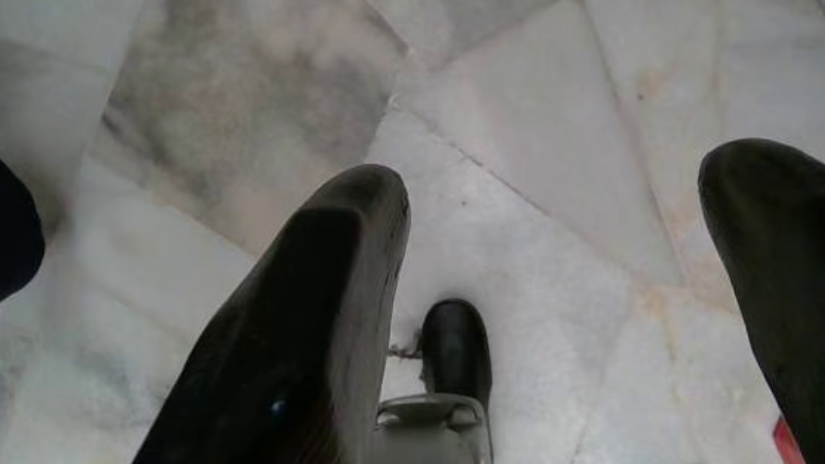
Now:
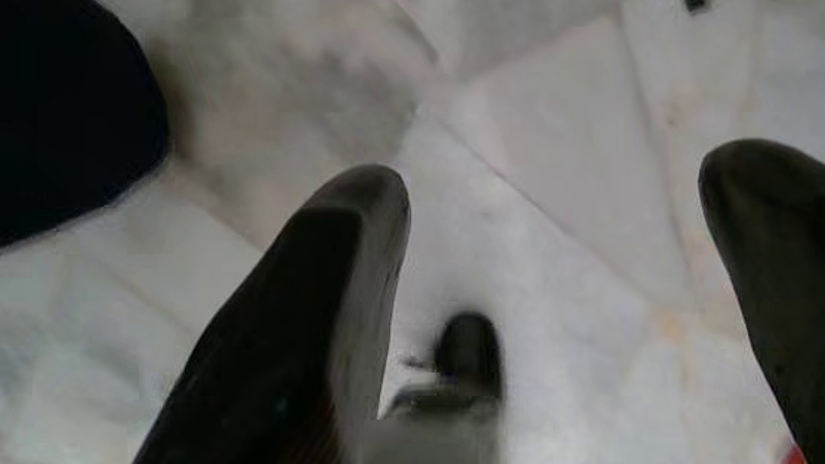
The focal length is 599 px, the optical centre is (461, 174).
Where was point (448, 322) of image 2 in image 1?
[431, 310]
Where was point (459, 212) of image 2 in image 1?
[436, 199]
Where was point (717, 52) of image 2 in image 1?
[681, 27]
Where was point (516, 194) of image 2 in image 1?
[492, 178]
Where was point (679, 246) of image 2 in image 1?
[657, 219]
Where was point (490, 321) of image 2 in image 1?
[473, 307]
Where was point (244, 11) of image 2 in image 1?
[217, 16]
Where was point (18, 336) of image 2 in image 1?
[6, 349]
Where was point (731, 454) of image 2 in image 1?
[724, 427]
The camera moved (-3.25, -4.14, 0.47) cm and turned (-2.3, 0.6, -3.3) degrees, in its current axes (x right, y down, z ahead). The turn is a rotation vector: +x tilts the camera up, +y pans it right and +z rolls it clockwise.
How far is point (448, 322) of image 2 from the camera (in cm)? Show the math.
Match in image 1: (431, 310)
Lens distortion: small
Corrected for the turn = (431, 310) rotated by (2.3, -0.6, 3.3) degrees = (418, 283)
Disparity in y = 283 - 322 = -39 px
Pixels from centre = 283 - 174 = 109 px
Depth = (focal length · move down - pixels from centre · move ahead) / disparity = (599 · (-4.14) - 109 · 0.47) / (-39) = (-2479.86 - 51.23) / (-39) = -2531.09 / (-39) = 64.9 cm
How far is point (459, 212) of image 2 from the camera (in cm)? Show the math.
Match in image 1: (436, 199)
Lens distortion: small
Corrected for the turn = (436, 199) rotated by (2.3, -0.6, 3.3) degrees = (429, 173)
Disparity in y = 173 - 212 = -39 px
Pixels from centre = 173 - 174 = -1 px
Depth = (focal length · move down - pixels from centre · move ahead) / disparity = (599 · (-4.14) - (-1) · 0.47) / (-39) = (-2479.86 - (-0.47)) / (-39) = -2479.39 / (-39) = 63.6 cm
